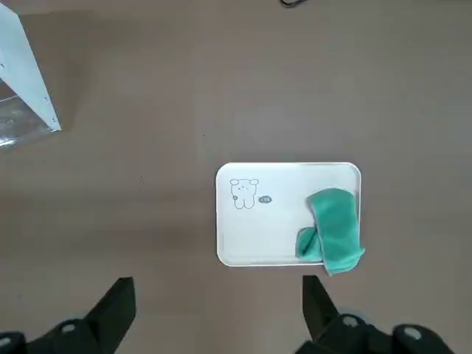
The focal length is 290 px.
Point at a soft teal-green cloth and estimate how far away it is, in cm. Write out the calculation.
Location: (333, 243)
Edge pixels: (320, 191), (334, 273)
Size in the image = √((334 - 320)² + (273 - 191)²) = 83 px
Real size ≈ 17.3 cm
Depth = focal length × real size / size in the image = 290 × 17.3 / 83 = 60.4 cm
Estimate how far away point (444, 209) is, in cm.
62.4
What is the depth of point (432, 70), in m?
0.603
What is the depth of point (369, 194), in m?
0.616
